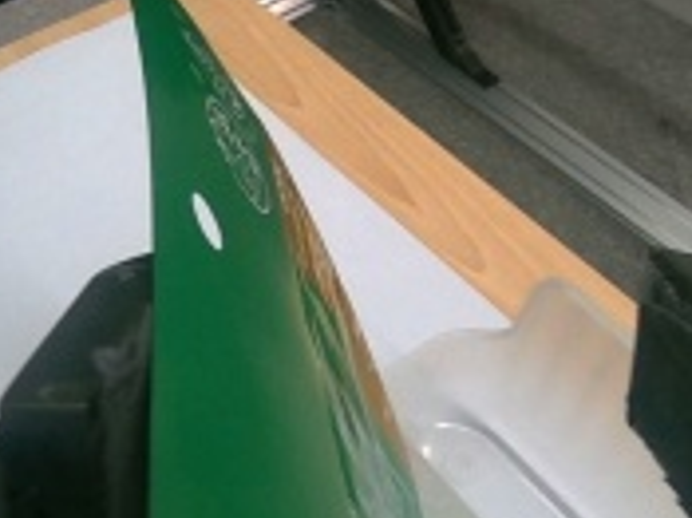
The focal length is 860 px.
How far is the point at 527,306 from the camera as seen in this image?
28.5cm

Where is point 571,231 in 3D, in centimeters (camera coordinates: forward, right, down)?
(126.3, 33.0, -4.0)

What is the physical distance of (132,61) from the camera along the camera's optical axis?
459 mm

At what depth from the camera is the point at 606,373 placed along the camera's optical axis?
27.2cm

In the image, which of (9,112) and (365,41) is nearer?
(9,112)

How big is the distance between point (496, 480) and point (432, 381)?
0.149ft

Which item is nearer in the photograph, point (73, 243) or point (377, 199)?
point (73, 243)

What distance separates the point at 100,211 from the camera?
396mm

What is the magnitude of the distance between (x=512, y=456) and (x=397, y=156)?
0.608 feet

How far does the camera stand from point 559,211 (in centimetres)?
128.8

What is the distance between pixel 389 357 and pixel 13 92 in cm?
24.3

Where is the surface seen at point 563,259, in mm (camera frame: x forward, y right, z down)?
(410, 103, 0)

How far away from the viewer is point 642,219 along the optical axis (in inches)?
49.89

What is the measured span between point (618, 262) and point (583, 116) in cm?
29.4

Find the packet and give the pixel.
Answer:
(262,444)

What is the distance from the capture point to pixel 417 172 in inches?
17.53

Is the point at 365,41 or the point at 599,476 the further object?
the point at 365,41

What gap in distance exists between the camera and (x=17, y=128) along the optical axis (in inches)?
16.80
